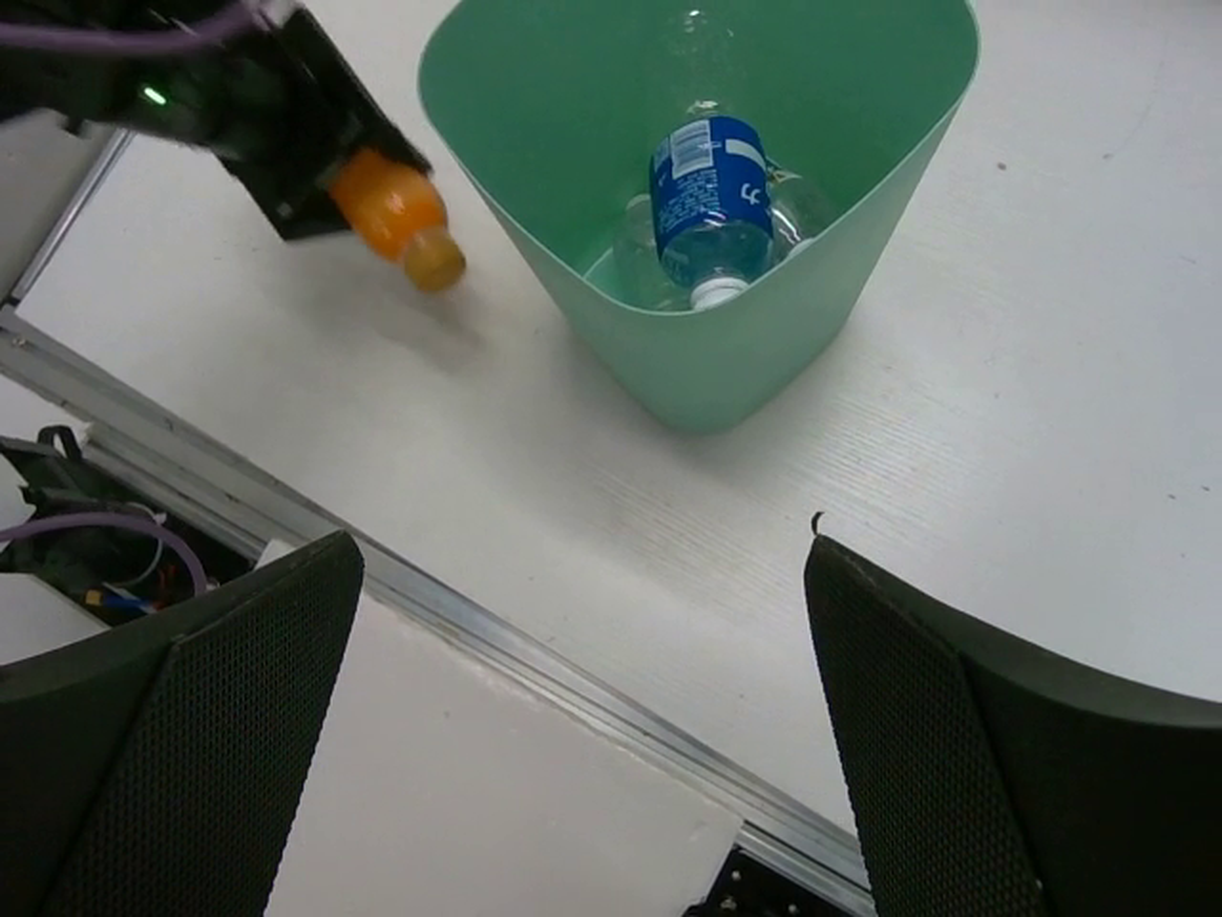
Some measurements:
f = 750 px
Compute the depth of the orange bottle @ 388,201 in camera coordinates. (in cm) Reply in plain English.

The distance from the camera to the orange bottle @ 388,201 is 47.4 cm.

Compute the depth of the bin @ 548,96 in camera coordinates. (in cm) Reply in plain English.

The distance from the camera to the bin @ 548,96 is 42.2 cm.

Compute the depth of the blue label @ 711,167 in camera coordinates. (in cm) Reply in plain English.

The distance from the camera to the blue label @ 711,167 is 37.4 cm.

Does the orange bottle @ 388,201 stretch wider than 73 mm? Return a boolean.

false

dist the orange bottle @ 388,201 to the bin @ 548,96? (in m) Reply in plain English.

The direct distance between the orange bottle @ 388,201 and the bin @ 548,96 works out to 0.125 m.

